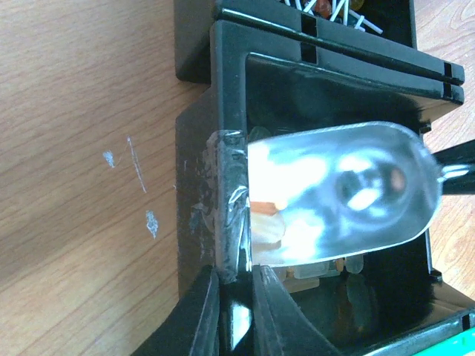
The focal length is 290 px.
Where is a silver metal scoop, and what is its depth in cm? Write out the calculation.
Pixel: (352, 189)
Endpoints: (348, 126), (367, 251)
Apparent span = √((367 − 348)² + (251 − 126)²) = 126 px
Real span ≈ 5.9 cm
Distance from the camera = focal length × real span ÷ apparent span = 290 × 5.9 ÷ 126 = 13.6 cm
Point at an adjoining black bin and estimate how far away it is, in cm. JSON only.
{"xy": [391, 51], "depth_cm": 12.3}
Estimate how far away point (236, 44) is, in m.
0.089
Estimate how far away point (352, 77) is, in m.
0.113
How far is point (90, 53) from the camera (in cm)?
14.0
